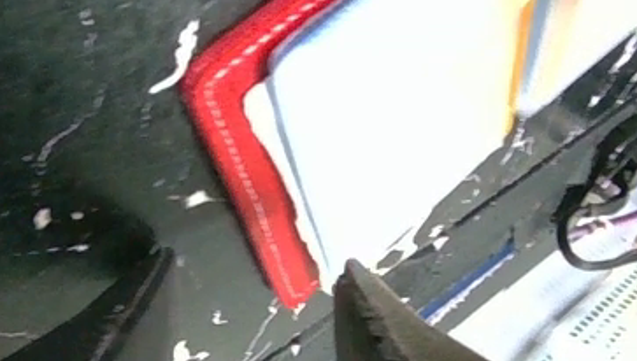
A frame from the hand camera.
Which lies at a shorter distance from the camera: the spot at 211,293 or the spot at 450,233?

the spot at 211,293

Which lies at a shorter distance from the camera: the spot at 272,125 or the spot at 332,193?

the spot at 272,125

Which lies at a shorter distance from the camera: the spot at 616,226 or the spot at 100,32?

the spot at 100,32

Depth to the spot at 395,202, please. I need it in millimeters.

191 mm, roughly.

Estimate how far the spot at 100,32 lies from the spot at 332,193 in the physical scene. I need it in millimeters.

Looks like 76 mm.

